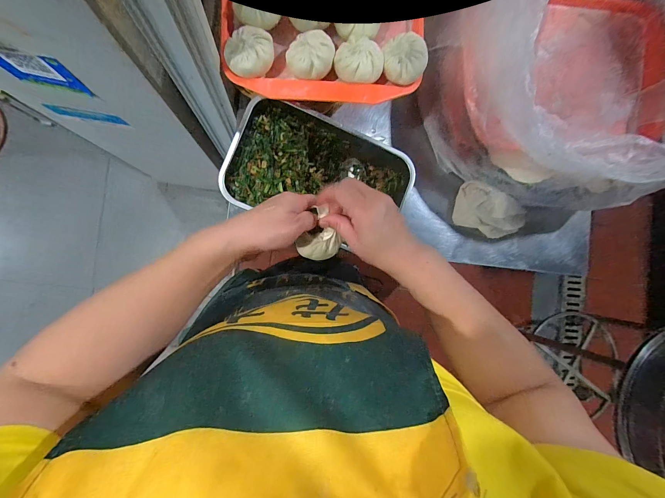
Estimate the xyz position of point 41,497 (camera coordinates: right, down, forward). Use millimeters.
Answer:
(-127, 108, 129)

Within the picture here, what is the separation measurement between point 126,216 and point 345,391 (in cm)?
144.4

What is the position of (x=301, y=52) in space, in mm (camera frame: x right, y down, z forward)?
(-42, -268, 406)

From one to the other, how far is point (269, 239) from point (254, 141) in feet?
0.714

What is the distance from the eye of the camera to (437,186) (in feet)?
2.068

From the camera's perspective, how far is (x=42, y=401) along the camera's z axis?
8.13 inches

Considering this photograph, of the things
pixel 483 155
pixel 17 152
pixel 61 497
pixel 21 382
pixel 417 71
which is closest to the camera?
pixel 61 497

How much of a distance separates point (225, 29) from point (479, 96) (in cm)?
41.4

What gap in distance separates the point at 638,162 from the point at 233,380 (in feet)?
2.266

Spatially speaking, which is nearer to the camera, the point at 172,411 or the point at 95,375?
the point at 172,411

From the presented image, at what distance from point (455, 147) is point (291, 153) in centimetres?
31.6

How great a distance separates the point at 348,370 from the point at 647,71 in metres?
0.799

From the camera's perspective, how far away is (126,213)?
1.297 metres

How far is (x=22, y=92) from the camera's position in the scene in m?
0.639

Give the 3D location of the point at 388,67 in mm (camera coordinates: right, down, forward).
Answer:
(81, -263, 432)

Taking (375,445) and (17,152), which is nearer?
(375,445)

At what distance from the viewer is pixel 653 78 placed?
559 mm

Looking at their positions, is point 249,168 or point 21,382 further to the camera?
point 249,168

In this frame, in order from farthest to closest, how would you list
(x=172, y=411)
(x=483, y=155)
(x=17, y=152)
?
(x=17, y=152), (x=483, y=155), (x=172, y=411)

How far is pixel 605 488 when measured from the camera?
0.178 meters

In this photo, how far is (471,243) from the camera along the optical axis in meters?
0.633

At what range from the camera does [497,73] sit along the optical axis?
48.0 centimetres

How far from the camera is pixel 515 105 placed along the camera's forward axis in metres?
0.473
